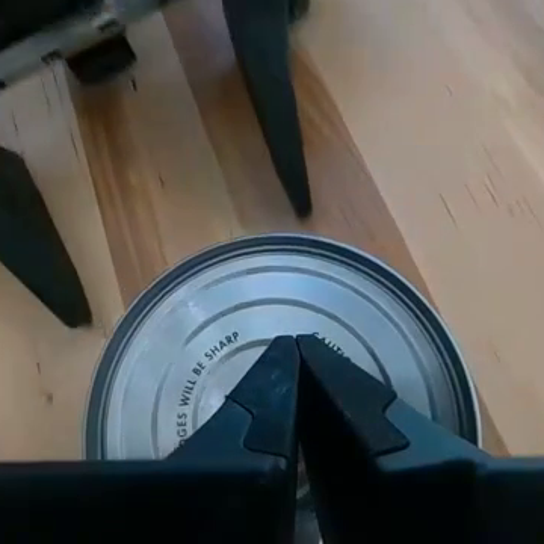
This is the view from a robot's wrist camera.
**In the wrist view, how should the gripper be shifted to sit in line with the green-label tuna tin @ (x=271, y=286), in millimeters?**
left: 5 millimetres; up: 6 millimetres

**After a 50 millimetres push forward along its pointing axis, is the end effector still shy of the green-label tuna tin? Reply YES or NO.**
NO

